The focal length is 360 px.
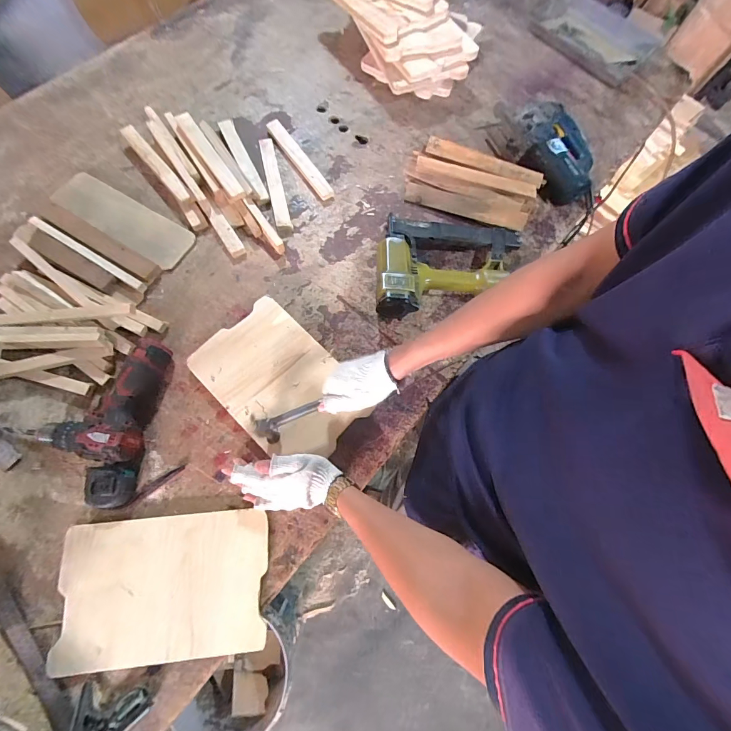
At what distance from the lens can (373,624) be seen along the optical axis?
1.15m

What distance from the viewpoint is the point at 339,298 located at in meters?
0.69

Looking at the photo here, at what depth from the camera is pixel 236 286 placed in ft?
2.25

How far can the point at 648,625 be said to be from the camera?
17.8 centimetres

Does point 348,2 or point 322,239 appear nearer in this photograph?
point 322,239

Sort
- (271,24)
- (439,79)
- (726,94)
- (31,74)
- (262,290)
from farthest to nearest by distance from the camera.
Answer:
1. (726,94)
2. (31,74)
3. (271,24)
4. (439,79)
5. (262,290)

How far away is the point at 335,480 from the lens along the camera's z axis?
526mm

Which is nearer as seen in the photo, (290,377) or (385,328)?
(290,377)

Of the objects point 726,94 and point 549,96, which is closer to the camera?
point 549,96

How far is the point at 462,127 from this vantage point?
0.82 m

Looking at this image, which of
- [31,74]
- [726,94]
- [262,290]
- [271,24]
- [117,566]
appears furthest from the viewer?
[726,94]

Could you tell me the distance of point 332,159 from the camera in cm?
78.4

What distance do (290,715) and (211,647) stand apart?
79.8 cm

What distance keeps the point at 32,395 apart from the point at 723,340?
0.83 meters

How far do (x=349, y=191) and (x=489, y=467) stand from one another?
636mm

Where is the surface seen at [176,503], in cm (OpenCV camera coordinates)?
(-29.0, 21.2, 56.0)

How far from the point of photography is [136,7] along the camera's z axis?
4.335 feet

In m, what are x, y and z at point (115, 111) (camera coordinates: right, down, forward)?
(-0.537, -0.546, 0.783)

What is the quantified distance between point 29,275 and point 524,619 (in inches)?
33.91

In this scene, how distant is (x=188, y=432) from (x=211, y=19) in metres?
1.02

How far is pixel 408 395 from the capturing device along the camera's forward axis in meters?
0.65

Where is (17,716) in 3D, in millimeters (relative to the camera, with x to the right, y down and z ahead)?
(-438, 443, 460)
